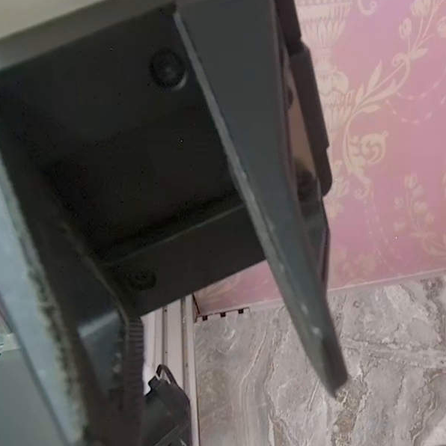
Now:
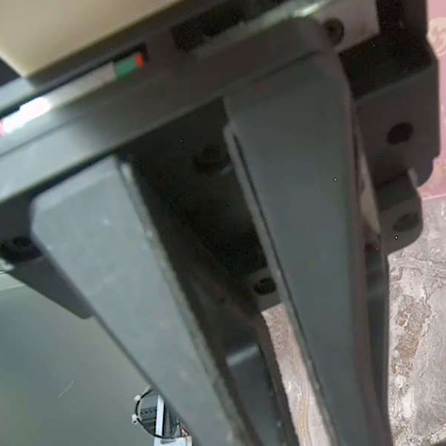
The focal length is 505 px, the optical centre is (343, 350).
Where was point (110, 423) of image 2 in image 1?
out of view
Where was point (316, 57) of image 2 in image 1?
moved
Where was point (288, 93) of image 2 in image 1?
moved
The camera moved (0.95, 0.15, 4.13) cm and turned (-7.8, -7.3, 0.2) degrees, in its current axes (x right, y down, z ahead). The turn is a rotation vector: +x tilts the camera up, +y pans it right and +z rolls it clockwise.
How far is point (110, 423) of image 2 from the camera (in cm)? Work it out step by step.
Match in image 1: out of view, so can't triangulate
Estimated depth ≈ 62.8 cm
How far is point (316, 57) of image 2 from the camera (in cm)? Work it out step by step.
Match in image 1: it moved, so can't triangulate
Estimated depth ≈ 8.4 cm
